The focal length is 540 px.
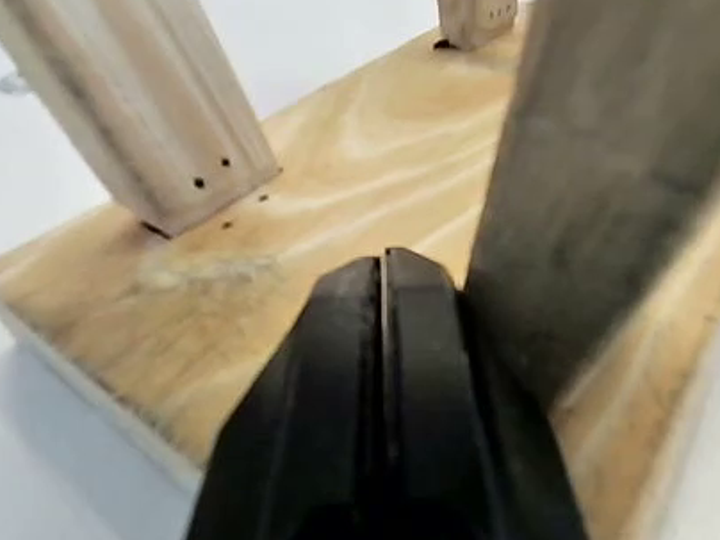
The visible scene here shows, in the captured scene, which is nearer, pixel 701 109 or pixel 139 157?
pixel 701 109

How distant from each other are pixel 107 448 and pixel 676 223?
0.129 m

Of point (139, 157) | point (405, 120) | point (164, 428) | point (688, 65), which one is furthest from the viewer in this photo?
point (405, 120)

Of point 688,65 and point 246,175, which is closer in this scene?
point 688,65

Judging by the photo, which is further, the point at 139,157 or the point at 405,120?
the point at 405,120

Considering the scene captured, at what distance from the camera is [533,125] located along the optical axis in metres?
0.061

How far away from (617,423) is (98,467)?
11.1cm

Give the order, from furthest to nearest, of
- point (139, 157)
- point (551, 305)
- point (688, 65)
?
point (139, 157) → point (551, 305) → point (688, 65)

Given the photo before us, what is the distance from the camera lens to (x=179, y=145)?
0.144m

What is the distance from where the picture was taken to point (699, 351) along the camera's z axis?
102 millimetres

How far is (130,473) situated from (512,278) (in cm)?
10.2

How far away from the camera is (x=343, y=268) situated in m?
0.084

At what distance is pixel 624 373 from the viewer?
0.322 ft

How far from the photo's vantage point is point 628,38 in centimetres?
5.0

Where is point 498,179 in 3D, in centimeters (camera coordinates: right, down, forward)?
(1.7, -1.1, 6.6)

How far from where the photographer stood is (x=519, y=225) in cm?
6.6

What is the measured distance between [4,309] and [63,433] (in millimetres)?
38

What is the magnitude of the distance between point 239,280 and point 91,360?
0.036m

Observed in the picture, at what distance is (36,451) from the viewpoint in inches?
5.19

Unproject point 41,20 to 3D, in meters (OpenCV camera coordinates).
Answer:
(-0.069, -0.054, 0.115)

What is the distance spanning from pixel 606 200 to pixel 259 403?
4.6cm

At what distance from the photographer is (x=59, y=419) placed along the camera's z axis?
139 millimetres

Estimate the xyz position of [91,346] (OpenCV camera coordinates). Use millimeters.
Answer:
(-60, 17, 122)
